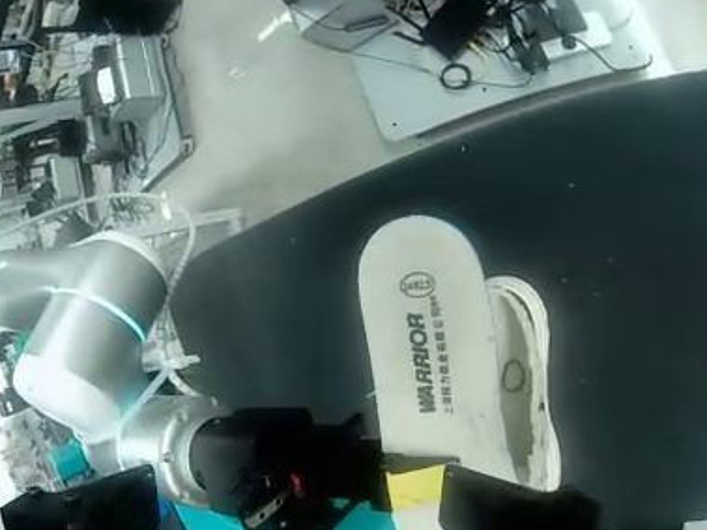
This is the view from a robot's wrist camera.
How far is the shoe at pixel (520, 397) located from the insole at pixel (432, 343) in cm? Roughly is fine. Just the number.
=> 18
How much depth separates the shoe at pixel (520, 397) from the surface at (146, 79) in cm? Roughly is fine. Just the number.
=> 120
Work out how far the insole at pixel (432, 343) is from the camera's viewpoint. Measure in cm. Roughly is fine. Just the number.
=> 18
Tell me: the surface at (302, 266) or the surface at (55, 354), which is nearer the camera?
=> surface at (55, 354)
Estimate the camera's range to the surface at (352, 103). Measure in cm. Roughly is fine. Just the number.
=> 116
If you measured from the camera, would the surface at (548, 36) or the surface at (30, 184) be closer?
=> surface at (548, 36)
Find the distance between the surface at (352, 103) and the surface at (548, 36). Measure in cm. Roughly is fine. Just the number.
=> 63
